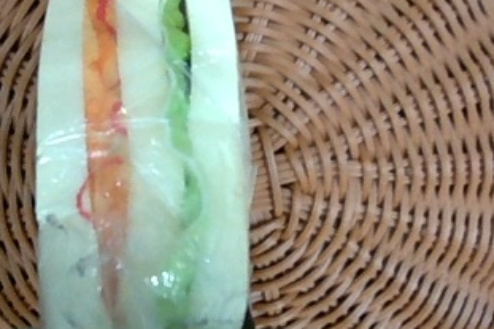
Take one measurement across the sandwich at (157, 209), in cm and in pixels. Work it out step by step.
Real size ≈ 4.4 cm
Endpoints: (35, 209), (248, 209)
Size in the image = 248 − 35 = 213 px
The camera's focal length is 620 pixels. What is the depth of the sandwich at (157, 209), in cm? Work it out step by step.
Distance = focal length × real size / size in the image = 620 × 4.4 / 213 = 12.8 cm
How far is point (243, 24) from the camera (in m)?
0.199
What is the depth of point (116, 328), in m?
0.116
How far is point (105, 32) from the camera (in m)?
0.142
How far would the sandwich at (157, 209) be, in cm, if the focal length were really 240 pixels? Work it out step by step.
Distance = focal length × real size / size in the image = 240 × 4.4 / 213 = 5.0 cm
